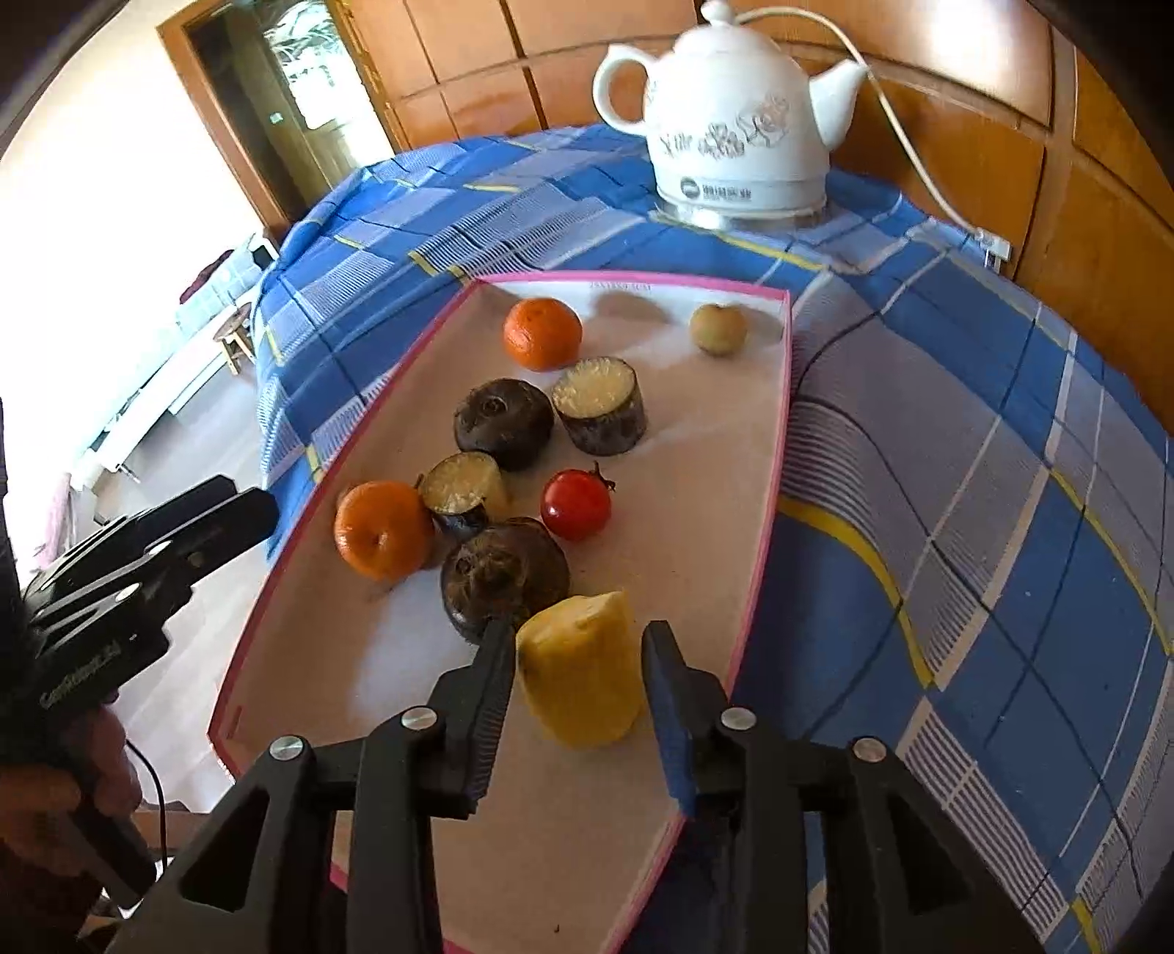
Input: Does the cherry tomato at x=577, y=505 measure more than 0.01 m in width? (Y/N)
Output: Y
Input: If the yellow fruit chunk were slid to the cherry tomato at x=577, y=505, which way would it move in the image, down or up?
Output: up
Input: Is the yellow fruit chunk a place that the pink-rimmed tray at x=695, y=539 reaches by moving closer to the camera or farther from the camera?
Output: closer
